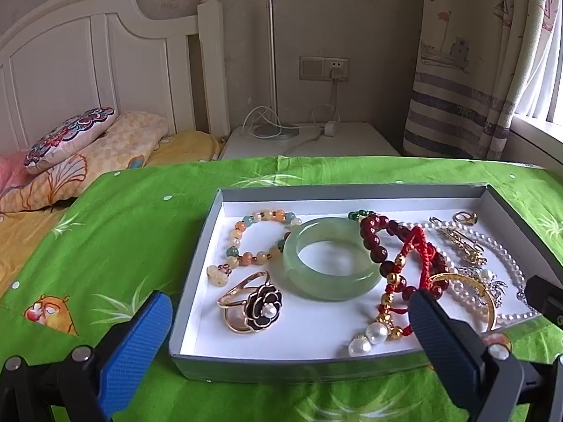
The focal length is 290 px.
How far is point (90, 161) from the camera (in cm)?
63.3
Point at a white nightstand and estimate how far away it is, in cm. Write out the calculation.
Location: (354, 138)
Edges: (227, 142), (384, 138)
Size in pixels = √((384 − 227)² + (142 − 138)²) = 157 px
True size ≈ 51.1 cm
Distance = focal length × true size ÷ size in pixels = 290 × 51.1 ÷ 157 = 94.4 cm
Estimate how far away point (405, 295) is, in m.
0.18
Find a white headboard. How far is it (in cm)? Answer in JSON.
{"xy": [87, 50], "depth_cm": 76.2}
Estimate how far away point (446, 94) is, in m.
0.66
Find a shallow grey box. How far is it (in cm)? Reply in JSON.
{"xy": [204, 367], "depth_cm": 12.8}
